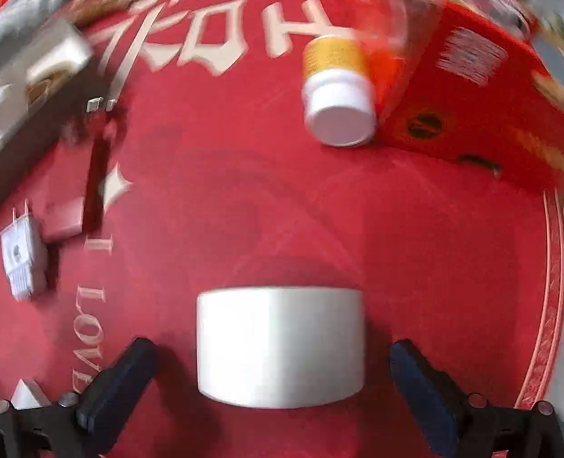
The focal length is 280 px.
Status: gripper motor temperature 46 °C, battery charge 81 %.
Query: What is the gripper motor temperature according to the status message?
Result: 46 °C
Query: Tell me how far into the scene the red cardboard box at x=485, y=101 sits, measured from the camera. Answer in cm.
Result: 8.9 cm.
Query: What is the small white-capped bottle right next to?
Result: a red box
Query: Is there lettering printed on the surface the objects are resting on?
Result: yes
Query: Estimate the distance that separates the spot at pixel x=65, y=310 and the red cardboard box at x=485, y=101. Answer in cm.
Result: 22.1 cm.
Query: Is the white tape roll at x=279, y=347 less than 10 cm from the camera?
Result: Yes.
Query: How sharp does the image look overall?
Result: It is rather soft and slightly blurry, with little fine detail.
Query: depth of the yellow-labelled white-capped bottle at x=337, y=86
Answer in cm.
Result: 11.2 cm.
